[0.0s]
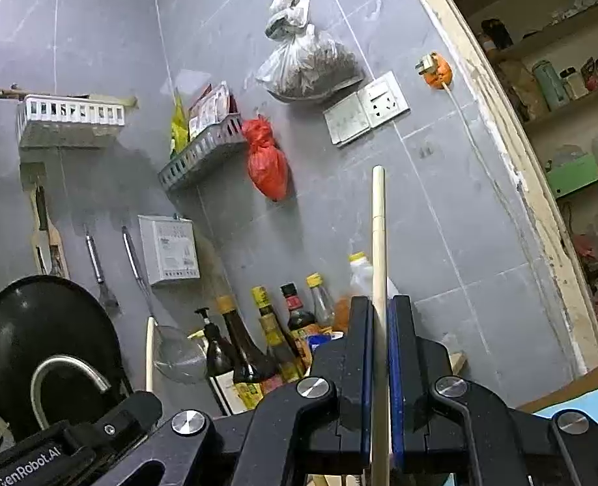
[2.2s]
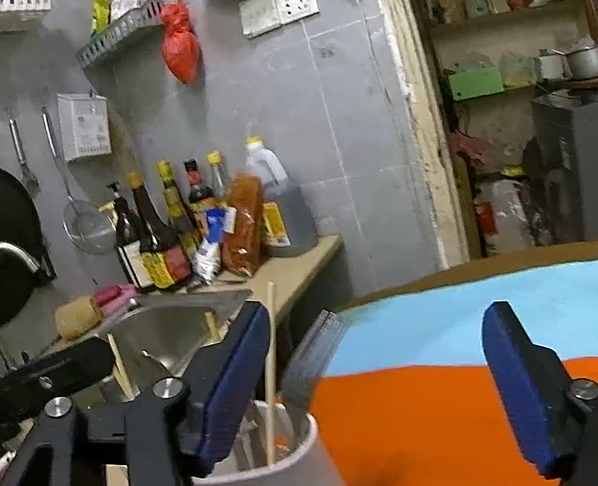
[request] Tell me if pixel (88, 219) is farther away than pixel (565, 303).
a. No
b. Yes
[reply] b
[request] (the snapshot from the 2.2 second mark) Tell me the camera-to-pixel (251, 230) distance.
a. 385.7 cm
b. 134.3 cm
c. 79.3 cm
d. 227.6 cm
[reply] c
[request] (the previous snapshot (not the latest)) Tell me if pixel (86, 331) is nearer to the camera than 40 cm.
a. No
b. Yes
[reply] a
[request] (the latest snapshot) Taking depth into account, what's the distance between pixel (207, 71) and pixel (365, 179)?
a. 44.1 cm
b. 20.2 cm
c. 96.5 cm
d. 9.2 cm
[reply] a
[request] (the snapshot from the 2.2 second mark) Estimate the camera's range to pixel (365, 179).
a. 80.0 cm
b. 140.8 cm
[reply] a
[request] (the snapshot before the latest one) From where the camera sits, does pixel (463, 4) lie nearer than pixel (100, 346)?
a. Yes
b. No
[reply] b
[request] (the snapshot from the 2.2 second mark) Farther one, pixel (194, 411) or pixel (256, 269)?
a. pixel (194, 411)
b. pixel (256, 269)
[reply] b
